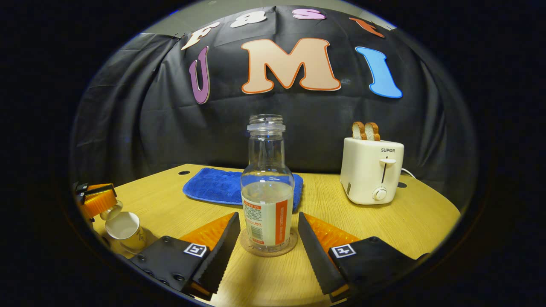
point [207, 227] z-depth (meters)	0.099
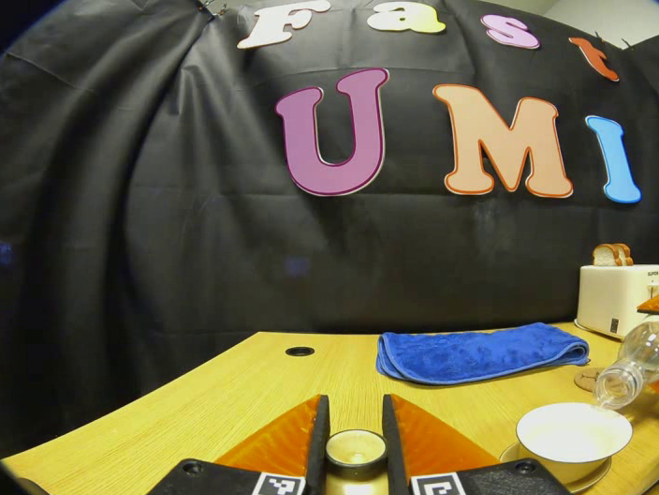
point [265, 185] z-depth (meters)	0.690
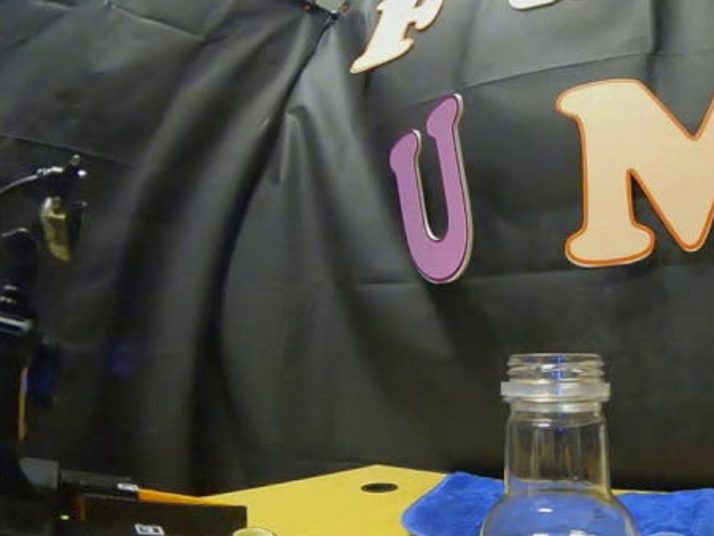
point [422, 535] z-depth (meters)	0.425
